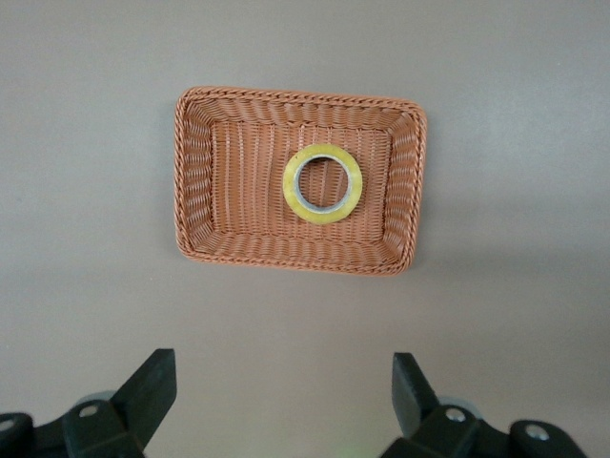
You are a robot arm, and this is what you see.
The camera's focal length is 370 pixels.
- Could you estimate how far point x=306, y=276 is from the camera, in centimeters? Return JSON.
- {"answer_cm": 60.1}
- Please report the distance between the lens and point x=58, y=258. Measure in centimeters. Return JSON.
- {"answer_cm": 60.8}
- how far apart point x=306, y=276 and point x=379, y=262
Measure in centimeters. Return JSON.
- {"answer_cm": 12.5}
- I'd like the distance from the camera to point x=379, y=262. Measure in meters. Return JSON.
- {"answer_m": 0.544}
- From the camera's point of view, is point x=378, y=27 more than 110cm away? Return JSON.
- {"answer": false}
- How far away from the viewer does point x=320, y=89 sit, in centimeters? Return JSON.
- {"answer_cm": 55.2}
